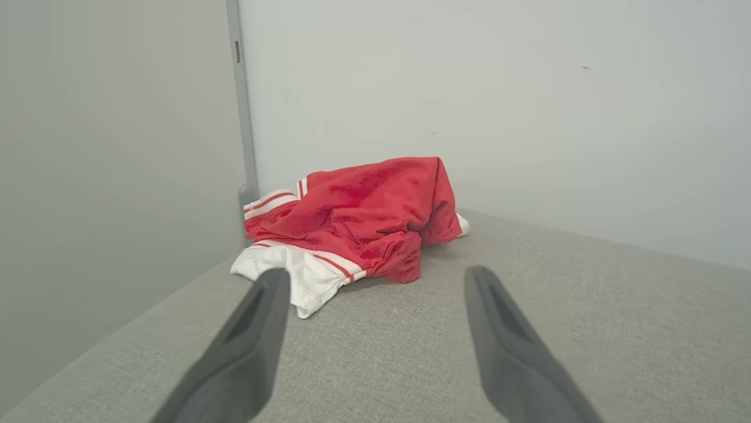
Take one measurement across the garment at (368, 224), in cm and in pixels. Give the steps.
True size ~ 21.9 cm
Endpoints: (232, 272), (453, 195)
Apparent size = sqrt((453 - 232)**2 + (272 - 195)**2) = 234 px
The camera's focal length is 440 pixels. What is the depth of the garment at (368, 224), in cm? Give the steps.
Depth = focal length * true size / apparent size = 440 * 21.9 / 234 = 41.2 cm
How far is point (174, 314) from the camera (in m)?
0.371
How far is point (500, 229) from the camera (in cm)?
49.7
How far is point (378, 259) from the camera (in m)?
0.371
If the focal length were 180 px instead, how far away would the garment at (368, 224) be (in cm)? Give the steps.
Depth = focal length * true size / apparent size = 180 * 21.9 / 234 = 16.8 cm
